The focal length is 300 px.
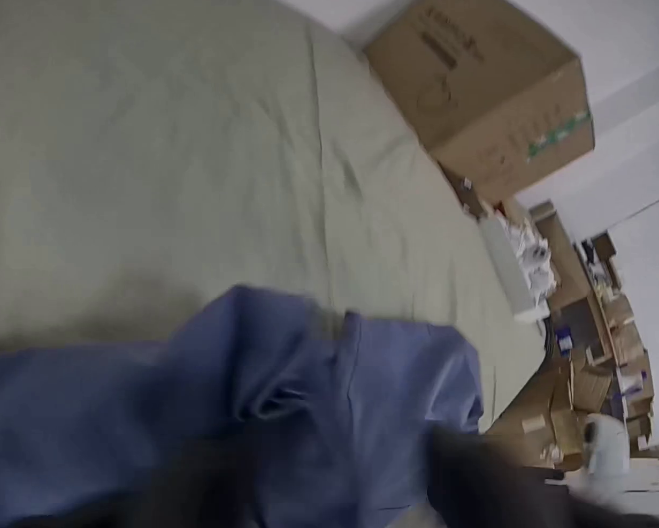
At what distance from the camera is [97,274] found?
0.146m

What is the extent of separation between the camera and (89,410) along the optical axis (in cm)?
10.0

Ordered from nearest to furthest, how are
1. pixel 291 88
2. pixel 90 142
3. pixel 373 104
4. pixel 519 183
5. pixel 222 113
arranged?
1. pixel 90 142
2. pixel 222 113
3. pixel 291 88
4. pixel 373 104
5. pixel 519 183

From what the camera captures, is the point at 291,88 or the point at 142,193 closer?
the point at 142,193

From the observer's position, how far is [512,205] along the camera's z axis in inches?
46.73

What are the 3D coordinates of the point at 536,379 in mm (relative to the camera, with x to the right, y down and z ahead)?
(1004, 533, 1172)

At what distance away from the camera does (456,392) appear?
0.817ft

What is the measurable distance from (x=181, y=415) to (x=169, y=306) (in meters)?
0.068

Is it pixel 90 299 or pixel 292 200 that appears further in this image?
pixel 292 200

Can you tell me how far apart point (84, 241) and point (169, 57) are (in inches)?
10.34

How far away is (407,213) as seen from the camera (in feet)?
1.491

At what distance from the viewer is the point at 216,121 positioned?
273mm

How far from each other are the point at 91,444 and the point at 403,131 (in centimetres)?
76.8

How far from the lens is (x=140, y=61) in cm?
24.3

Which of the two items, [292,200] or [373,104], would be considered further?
[373,104]

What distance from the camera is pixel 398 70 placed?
83.8 centimetres

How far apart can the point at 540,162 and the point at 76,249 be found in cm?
115.0

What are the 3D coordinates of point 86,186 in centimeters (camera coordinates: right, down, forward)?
(-16.4, -5.7, 16.2)

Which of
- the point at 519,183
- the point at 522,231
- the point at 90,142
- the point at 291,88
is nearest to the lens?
the point at 90,142

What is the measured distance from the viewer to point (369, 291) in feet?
0.985

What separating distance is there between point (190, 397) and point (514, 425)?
1.358 m

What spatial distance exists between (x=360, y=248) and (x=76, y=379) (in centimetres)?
27.7

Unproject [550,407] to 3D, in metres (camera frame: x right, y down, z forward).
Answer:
(0.886, 0.548, 0.907)
